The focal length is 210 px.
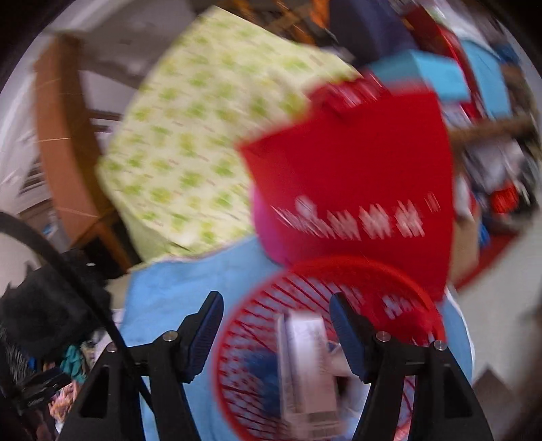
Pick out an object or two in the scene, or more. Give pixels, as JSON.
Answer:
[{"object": "white cardboard medicine box", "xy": [306, 366]}]

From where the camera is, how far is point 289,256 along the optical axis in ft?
1.53

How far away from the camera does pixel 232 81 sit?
0.68 metres

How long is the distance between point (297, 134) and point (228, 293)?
1.505 ft

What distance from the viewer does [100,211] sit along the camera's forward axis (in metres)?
0.91

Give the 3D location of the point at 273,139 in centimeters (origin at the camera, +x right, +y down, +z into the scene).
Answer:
(-0.2, -12.8, 24.7)

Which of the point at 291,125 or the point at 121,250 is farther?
the point at 121,250

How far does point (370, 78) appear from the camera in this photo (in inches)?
12.20

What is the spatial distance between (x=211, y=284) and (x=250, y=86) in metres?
0.72

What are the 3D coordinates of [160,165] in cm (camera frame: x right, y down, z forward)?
(-63.8, -41.2, 99.0)

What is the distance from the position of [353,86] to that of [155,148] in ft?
3.50

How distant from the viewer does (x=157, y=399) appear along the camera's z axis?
1.66 inches

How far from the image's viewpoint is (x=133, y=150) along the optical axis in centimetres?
94.6

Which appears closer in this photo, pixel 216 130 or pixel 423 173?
pixel 423 173

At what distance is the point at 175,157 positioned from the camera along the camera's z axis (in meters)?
0.99

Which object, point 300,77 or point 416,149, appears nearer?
point 416,149

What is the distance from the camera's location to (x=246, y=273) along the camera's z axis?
0.62 metres

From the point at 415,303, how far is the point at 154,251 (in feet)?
4.35
